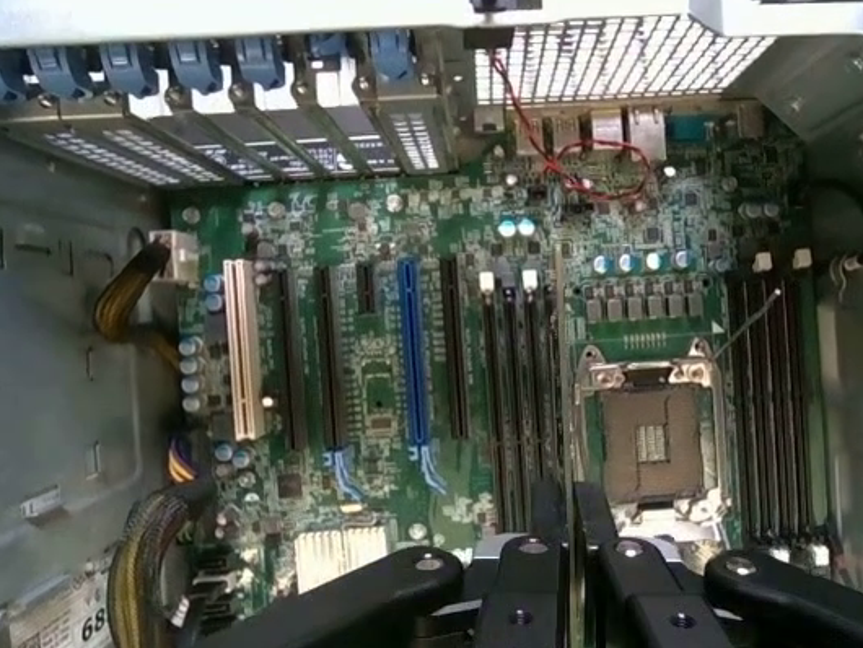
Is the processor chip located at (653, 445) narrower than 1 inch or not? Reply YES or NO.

NO

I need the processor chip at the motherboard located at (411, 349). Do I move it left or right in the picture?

left

